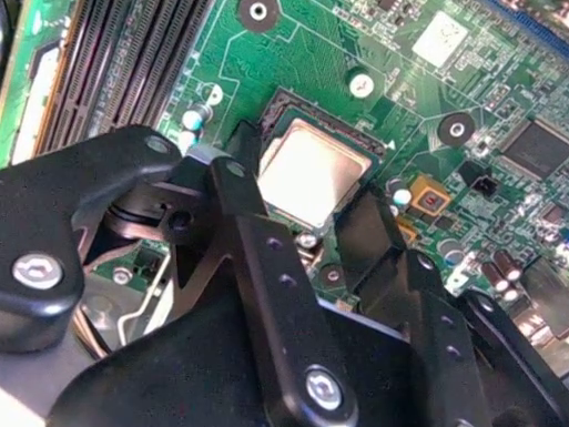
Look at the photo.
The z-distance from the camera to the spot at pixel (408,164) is 6.1 inches.
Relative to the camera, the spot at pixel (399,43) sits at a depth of 5.2 inches.
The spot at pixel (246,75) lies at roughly 5.4 inches from the camera.
